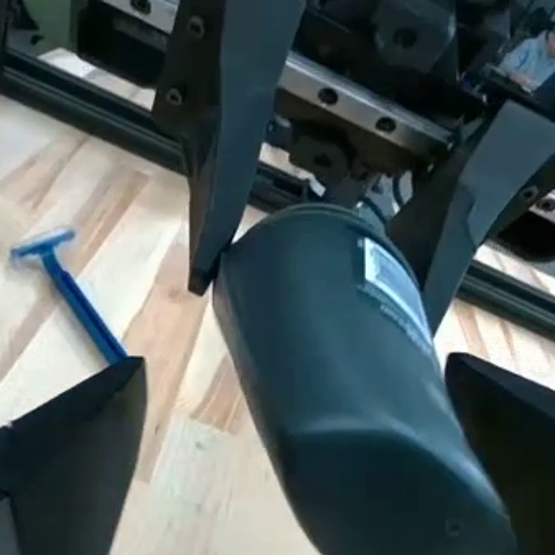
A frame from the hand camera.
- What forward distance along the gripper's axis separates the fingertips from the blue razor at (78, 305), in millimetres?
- I'd say 204 mm.
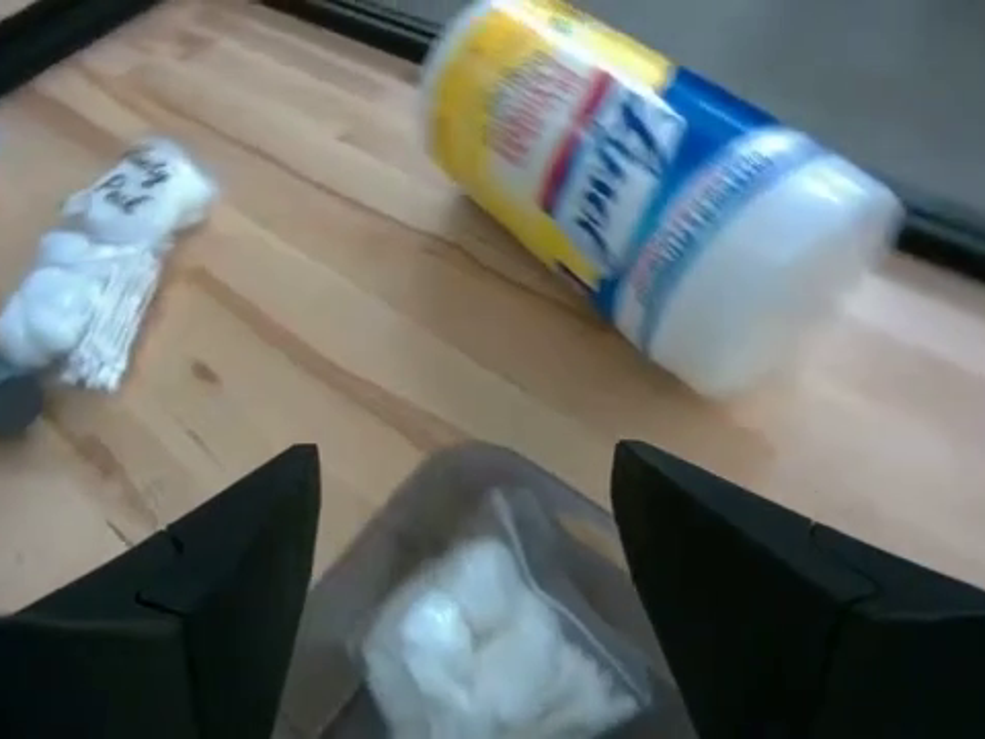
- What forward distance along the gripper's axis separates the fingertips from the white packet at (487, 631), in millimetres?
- I'd say 80 mm.
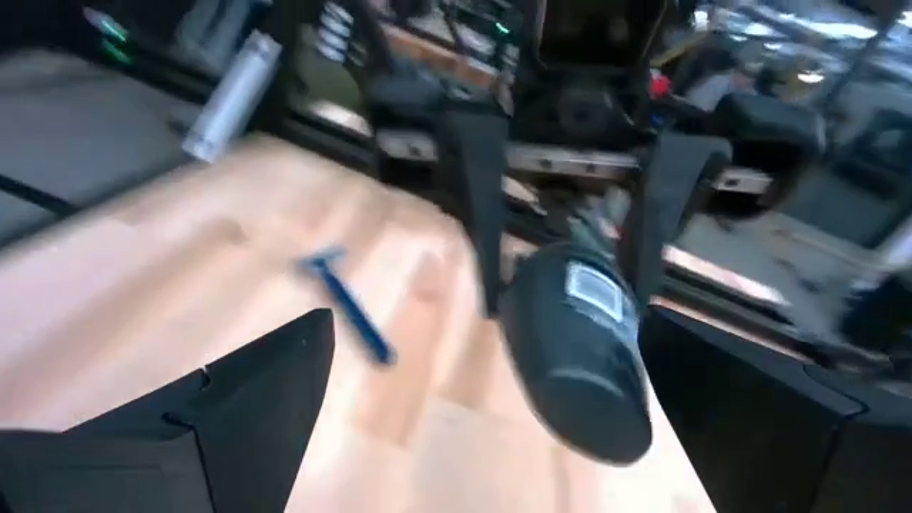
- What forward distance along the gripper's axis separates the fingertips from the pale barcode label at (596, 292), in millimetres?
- I'd say 17 mm.
